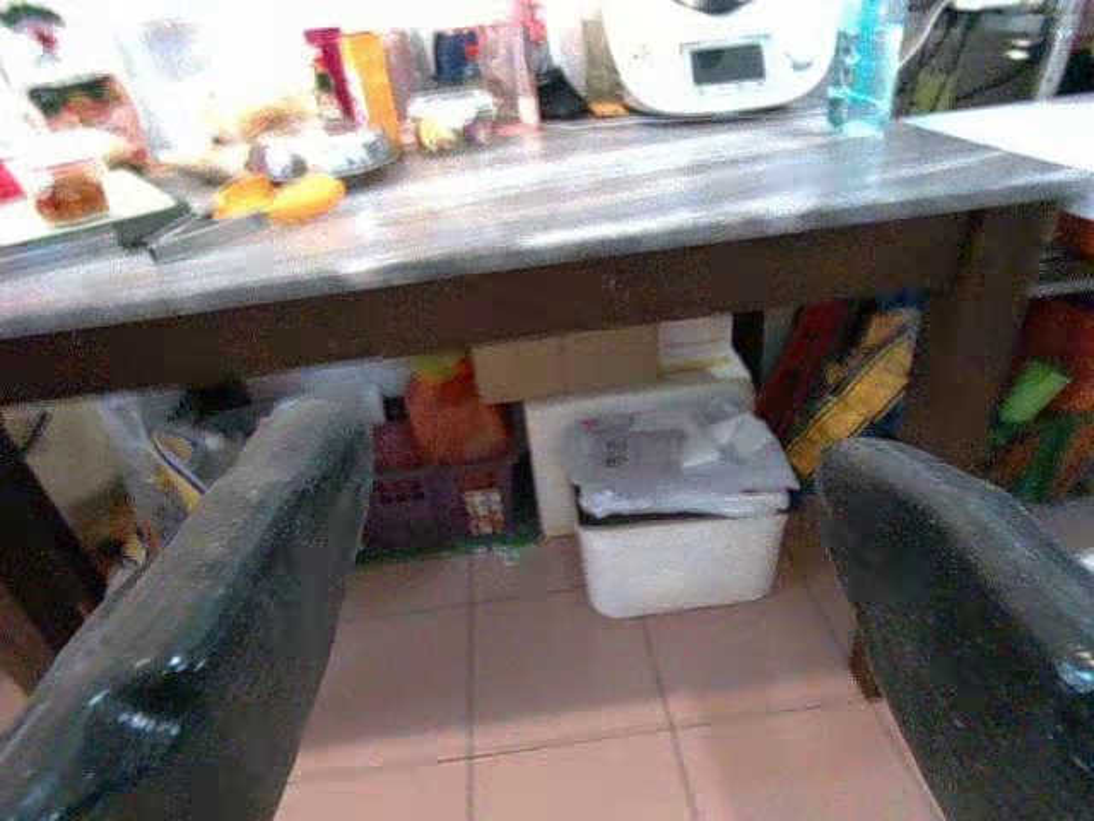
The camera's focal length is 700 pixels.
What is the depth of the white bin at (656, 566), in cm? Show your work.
Actual size: about 29.1 cm
Endpoints: (585, 571), (777, 560)
Apparent size = sqrt((777 - 585)^2 + (571 - 560)^2) = 192 px
Distance from the camera = focal length * actual size / apparent size = 700 * 29.1 / 192 = 106.1 cm
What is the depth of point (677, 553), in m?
1.02
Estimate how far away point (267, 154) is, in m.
0.76
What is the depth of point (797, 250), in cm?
57.8
